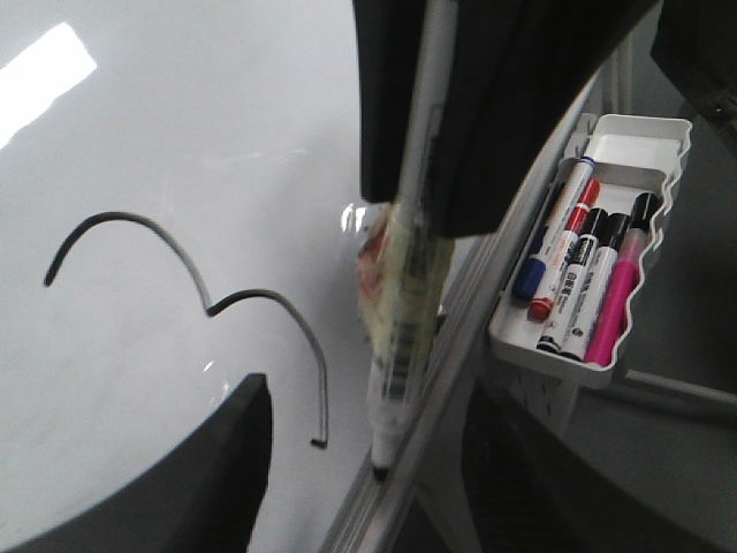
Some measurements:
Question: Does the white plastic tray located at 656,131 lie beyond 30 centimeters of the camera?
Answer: Yes.

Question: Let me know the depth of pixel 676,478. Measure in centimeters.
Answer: About 100.2 centimeters from the camera.

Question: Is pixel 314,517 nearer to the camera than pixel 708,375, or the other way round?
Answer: Pixel 314,517 is the nearer one.

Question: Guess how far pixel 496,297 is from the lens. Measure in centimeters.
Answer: Its depth is about 26.5 centimeters.

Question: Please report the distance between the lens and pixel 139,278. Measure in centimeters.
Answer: I'd say 18.9 centimeters.

